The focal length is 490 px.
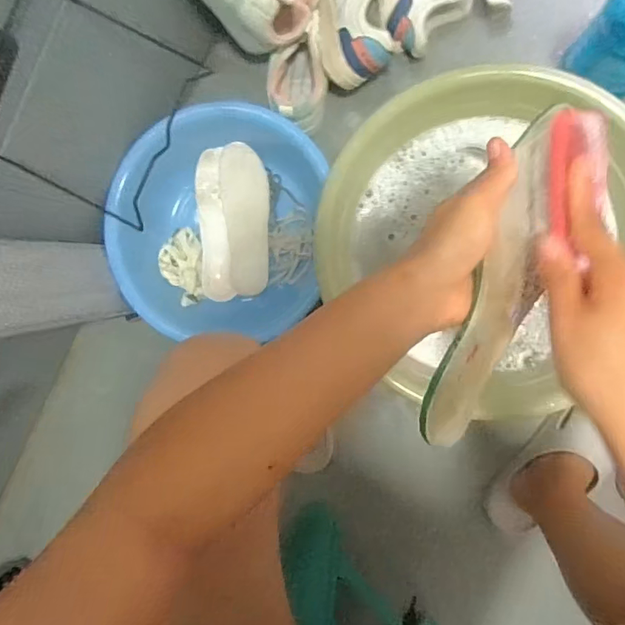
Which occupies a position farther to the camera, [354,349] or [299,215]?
[299,215]

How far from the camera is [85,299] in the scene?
24.53 inches

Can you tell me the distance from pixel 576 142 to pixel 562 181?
0.98 inches

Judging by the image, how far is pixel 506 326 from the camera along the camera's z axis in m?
0.342

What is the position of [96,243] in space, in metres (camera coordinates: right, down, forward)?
(-0.300, -0.097, 0.673)

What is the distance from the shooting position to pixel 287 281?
0.739 metres

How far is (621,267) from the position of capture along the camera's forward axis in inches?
10.78

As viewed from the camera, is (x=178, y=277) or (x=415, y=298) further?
(x=178, y=277)

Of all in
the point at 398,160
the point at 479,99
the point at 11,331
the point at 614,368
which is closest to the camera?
the point at 614,368

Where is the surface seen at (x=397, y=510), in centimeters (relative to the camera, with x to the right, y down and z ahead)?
(13.7, 31.6, 79.1)

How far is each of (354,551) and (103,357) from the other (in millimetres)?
537

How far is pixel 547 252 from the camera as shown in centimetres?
30.8

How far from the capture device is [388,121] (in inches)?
22.29

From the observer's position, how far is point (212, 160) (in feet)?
2.376

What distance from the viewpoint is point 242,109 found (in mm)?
649

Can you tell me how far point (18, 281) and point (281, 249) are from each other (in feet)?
1.150

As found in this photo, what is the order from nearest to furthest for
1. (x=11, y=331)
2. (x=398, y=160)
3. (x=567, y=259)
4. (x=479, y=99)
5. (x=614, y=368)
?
(x=614, y=368) < (x=567, y=259) < (x=11, y=331) < (x=479, y=99) < (x=398, y=160)

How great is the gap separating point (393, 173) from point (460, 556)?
22.83 inches

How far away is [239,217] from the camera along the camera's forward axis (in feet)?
2.408

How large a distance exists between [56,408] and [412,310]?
73.6cm

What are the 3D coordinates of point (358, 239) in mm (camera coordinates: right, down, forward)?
(63, -100, 656)

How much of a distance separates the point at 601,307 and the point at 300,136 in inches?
19.11

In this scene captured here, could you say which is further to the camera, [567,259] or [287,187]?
[287,187]
